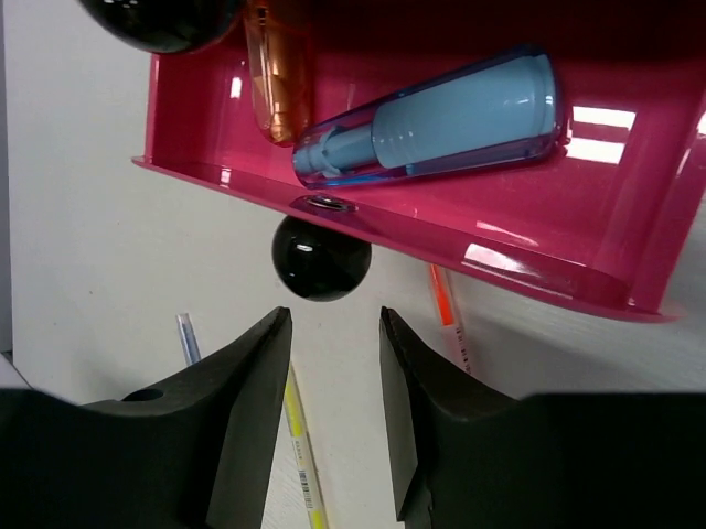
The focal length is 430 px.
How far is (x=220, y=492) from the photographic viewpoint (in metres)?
0.07

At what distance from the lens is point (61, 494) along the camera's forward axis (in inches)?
1.50

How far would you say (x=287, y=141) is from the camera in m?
0.15

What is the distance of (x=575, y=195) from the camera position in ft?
0.35

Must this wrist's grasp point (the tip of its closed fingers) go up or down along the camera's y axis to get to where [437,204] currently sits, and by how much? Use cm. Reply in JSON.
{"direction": "up", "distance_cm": 3.7}

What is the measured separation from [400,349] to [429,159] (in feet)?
0.17

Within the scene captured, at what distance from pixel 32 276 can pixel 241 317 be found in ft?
1.38

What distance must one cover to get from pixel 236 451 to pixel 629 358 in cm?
15.7

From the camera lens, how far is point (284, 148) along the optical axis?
160 millimetres

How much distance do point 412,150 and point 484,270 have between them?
4.9 cm

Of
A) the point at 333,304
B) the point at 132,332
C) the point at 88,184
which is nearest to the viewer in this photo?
the point at 333,304

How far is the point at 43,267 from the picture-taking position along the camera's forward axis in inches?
20.91

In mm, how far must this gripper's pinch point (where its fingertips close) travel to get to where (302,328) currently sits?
127

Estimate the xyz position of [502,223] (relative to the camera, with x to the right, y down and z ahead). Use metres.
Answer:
(0.041, -0.013, 0.120)

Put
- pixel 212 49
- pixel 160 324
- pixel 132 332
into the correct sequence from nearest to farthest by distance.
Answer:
pixel 212 49 → pixel 160 324 → pixel 132 332

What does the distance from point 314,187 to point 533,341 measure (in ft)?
0.39

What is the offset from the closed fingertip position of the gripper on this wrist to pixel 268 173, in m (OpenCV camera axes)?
(-0.026, -0.054, 0.017)

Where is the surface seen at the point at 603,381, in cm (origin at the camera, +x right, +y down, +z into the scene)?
(10.2, 4.5, 17.4)

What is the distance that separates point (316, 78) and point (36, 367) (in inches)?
25.03

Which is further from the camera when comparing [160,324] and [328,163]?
[160,324]

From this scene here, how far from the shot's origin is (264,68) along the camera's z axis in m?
0.14

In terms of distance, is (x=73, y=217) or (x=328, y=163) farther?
(x=73, y=217)

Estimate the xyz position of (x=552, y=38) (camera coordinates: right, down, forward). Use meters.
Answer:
(0.050, -0.058, 0.107)

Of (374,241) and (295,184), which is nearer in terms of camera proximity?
(374,241)

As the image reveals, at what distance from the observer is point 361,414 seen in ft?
0.82

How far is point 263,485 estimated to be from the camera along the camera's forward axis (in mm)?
105

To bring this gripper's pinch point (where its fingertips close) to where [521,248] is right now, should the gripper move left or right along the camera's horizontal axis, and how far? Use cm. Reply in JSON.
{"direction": "right", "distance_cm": 5.2}
